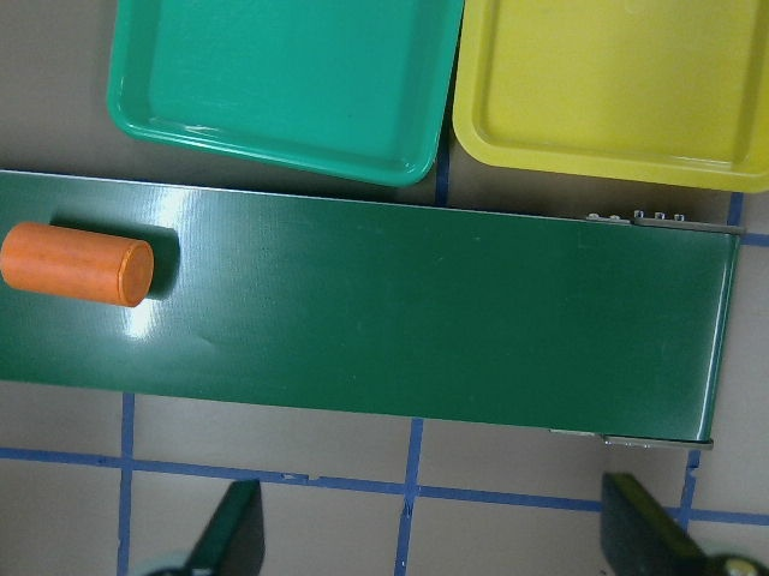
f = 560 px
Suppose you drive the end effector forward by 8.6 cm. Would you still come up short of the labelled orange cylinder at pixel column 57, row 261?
Yes.
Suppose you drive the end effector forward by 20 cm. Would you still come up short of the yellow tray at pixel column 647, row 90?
Yes.
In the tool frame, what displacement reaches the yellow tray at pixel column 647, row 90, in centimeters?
right: 18.9; up: 18.0; forward: 29.5
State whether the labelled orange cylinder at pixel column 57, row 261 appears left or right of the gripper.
left
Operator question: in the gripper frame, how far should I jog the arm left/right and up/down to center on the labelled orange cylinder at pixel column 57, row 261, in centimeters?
left: 22.8; up: 5.2
